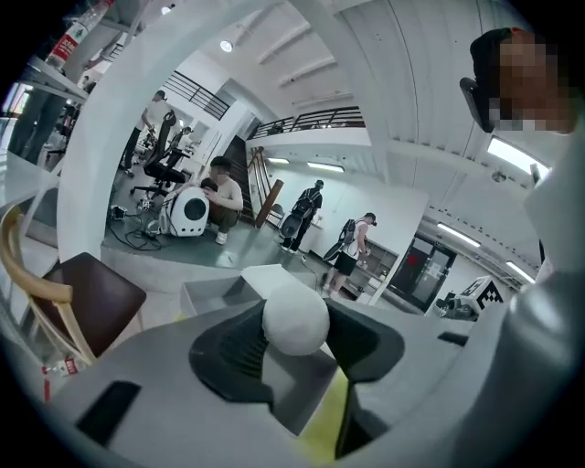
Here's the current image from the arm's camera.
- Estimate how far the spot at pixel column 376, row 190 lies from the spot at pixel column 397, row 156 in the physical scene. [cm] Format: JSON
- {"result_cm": 103}
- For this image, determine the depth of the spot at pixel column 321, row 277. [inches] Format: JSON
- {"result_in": 92}
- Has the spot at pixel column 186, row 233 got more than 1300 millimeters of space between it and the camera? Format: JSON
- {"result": false}
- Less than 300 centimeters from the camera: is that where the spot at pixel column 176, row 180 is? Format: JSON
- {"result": true}
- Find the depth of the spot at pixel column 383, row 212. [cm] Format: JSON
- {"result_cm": 277}
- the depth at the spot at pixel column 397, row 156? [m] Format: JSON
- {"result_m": 2.02}
